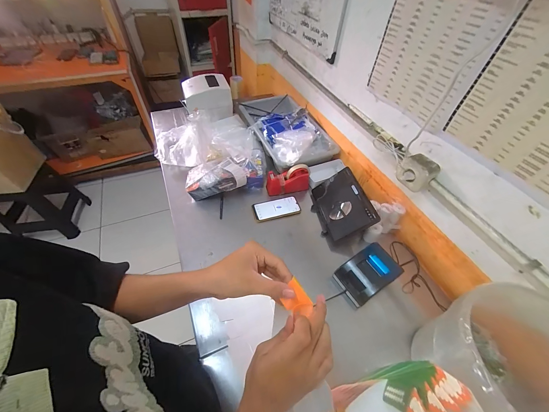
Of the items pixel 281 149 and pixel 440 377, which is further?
pixel 281 149

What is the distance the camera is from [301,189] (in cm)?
92.9

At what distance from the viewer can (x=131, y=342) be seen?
311 millimetres

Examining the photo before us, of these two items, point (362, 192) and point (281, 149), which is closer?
point (362, 192)

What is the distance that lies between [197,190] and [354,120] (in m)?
0.61

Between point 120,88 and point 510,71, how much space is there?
84.11 inches

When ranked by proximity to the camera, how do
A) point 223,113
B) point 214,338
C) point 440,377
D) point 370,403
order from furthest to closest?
point 223,113, point 214,338, point 370,403, point 440,377

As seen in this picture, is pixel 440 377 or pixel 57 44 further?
pixel 57 44

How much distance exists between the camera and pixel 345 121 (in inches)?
34.91

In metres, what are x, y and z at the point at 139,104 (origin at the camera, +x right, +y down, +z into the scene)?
(-1.062, -0.805, 1.842)

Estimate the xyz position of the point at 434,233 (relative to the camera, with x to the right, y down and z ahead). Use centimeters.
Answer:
(46.1, 8.1, 67.3)

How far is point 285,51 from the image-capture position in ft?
3.70

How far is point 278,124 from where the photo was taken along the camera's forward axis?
3.372 feet

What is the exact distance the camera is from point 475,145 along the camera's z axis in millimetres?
517

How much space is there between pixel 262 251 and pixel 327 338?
14.7 cm

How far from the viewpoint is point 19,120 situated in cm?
174.7

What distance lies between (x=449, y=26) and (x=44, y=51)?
2431 mm

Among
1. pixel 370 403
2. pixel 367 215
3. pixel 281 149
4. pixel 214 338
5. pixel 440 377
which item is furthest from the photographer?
pixel 281 149

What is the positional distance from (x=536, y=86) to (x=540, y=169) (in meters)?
0.15

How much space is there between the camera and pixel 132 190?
219.6 cm

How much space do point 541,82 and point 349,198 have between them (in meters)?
0.48

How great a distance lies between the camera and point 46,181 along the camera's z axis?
1702 millimetres

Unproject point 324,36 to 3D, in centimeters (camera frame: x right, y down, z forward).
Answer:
(18.0, -61.2, 84.0)
